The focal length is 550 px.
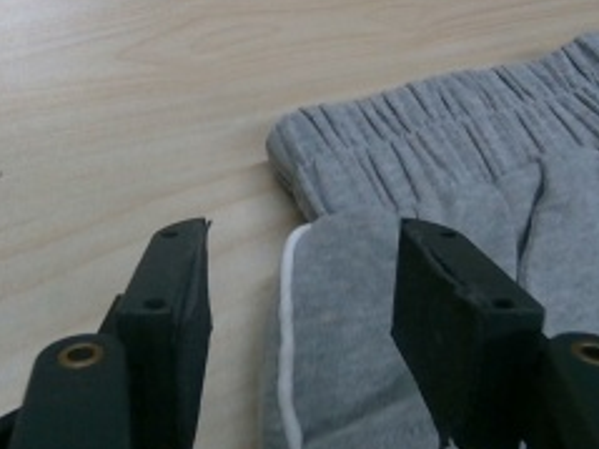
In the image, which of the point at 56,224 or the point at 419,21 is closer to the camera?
the point at 56,224

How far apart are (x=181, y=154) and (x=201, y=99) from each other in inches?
0.97

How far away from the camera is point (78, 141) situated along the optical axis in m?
0.16

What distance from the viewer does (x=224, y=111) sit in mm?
184

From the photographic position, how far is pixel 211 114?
0.18 m

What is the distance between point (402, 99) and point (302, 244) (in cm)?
7.5

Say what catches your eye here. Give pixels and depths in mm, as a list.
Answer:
- gathered waistband (507, 111): 197 mm

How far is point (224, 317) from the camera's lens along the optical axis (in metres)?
0.15

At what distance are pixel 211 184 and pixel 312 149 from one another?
0.108ft

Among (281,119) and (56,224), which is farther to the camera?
(281,119)

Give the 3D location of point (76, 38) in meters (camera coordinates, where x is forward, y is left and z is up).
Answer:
(0.184, 0.078, 0.065)

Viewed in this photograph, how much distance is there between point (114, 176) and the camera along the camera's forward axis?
0.528 feet

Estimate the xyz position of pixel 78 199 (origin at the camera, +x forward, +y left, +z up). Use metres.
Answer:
(0.154, 0.064, 0.007)

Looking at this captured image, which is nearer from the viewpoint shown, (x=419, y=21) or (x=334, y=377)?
(x=334, y=377)

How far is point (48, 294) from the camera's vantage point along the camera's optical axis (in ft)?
0.46

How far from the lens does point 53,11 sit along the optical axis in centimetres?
18.7

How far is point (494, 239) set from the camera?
6.64 inches

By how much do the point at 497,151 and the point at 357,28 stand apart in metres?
0.08
